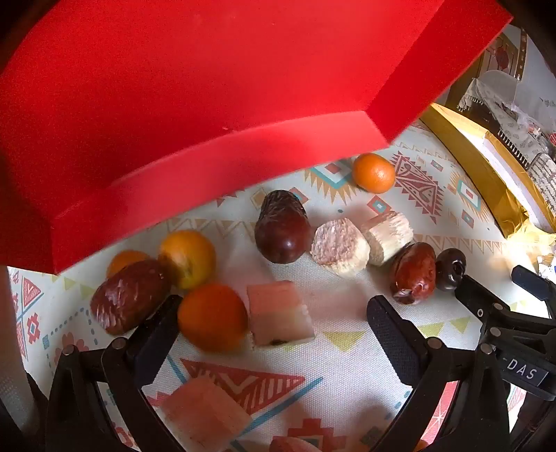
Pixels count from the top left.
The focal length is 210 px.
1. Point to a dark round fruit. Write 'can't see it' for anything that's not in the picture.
(451, 268)
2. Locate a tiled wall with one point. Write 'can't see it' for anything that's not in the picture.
can't see it
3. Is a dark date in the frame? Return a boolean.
True
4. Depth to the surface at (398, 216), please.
11.8 cm.
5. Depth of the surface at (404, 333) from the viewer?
6.9 cm.
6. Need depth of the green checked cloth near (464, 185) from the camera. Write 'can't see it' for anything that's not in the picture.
can't see it
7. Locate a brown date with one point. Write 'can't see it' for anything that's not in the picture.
(130, 296)
